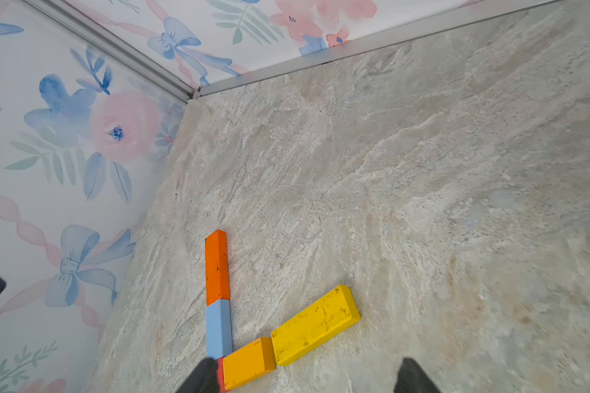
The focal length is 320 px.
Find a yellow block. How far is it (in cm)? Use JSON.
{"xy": [332, 314], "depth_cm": 27.4}
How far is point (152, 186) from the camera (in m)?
0.692
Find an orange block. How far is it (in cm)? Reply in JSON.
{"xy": [215, 243], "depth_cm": 41.9}
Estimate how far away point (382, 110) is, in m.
0.330
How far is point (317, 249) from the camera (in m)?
0.326
